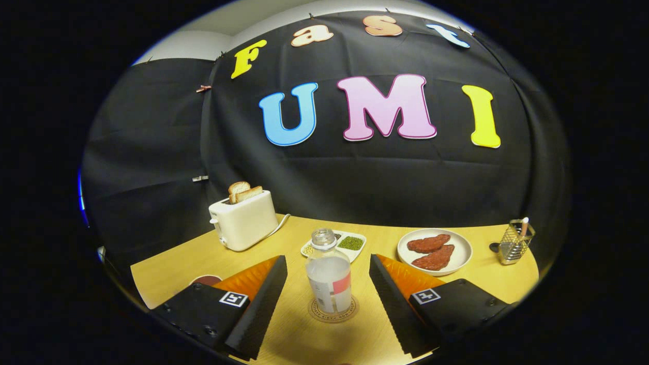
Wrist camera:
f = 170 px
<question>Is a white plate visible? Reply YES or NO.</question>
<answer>YES</answer>
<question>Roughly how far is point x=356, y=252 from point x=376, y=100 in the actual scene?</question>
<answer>~577 mm</answer>
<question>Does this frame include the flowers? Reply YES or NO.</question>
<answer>NO</answer>
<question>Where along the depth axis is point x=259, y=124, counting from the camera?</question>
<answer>~759 mm</answer>
